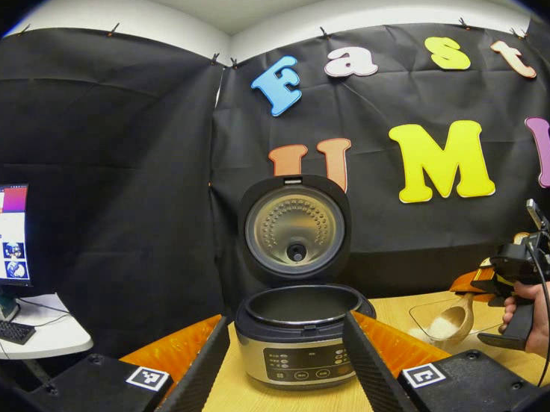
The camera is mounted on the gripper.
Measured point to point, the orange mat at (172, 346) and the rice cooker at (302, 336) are 19.6 centimeters apart.
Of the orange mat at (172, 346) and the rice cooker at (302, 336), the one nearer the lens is the orange mat.
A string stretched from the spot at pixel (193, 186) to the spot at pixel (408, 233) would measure 83.6 centimeters.
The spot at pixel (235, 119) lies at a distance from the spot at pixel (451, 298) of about 118.4 centimeters.
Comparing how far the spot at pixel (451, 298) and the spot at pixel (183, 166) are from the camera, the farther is the spot at pixel (183, 166).
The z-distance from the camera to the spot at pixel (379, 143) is 71.6 centimeters.
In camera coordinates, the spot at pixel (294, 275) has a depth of 46.0 centimeters.
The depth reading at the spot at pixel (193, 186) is 95.2 centimeters.
